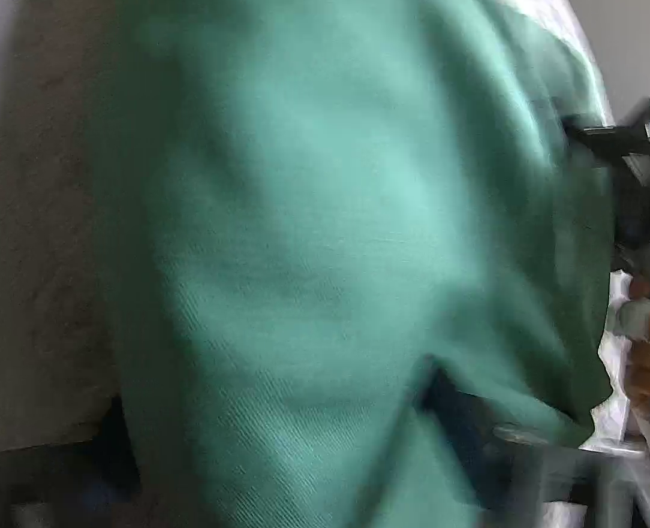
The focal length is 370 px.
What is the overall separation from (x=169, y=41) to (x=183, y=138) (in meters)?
0.027

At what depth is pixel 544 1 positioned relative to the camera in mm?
319

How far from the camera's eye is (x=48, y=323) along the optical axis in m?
0.078

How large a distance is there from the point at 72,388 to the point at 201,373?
0.047 m

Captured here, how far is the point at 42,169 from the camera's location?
0.077m

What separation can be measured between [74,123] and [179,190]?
5.1 cm

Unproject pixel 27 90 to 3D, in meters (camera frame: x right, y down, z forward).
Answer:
(-0.087, -0.052, 0.073)

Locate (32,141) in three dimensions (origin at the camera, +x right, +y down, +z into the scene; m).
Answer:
(-0.082, -0.035, 0.075)

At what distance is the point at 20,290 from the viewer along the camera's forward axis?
74mm

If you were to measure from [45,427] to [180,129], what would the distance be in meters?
0.090

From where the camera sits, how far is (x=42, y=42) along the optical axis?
0.074 meters

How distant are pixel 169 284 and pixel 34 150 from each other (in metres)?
0.062

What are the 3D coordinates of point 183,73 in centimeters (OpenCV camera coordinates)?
(-3.1, -4.3, 7.0)

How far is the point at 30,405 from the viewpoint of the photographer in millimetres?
73

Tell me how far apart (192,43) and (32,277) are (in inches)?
2.91

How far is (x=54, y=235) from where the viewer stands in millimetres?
80

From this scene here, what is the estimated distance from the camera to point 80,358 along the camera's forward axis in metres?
0.082

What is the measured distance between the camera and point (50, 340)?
7.8 cm
